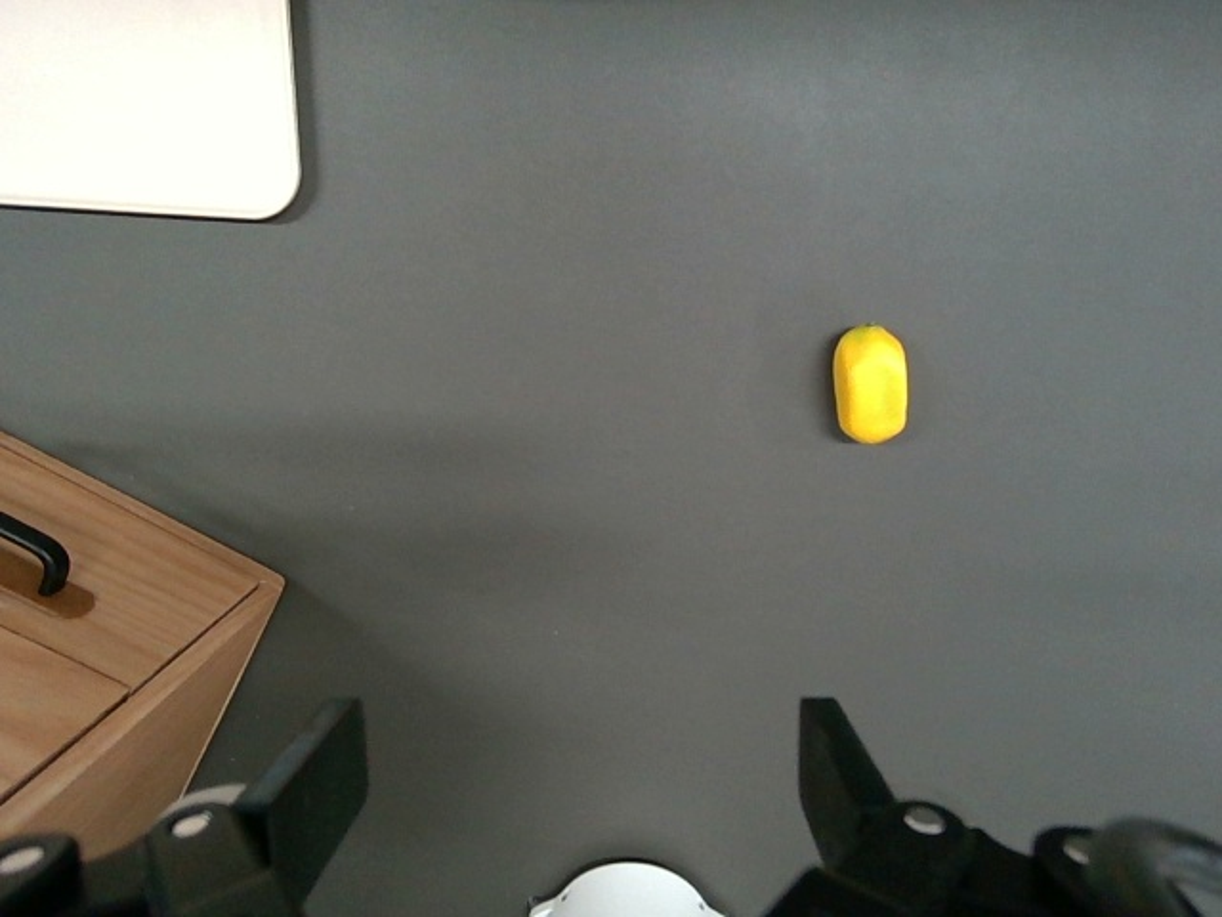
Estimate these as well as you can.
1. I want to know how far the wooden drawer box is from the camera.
It's 16 inches away.
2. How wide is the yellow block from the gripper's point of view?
It measures about 2 inches.
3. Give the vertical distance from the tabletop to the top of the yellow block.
It reaches 2 inches.
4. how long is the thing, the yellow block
Estimated 3 inches.
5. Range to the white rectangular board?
The camera is 19 inches from the white rectangular board.
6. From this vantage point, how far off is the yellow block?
It's roughly 19 inches from the lens.
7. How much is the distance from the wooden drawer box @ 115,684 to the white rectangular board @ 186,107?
It comes to 14 inches.
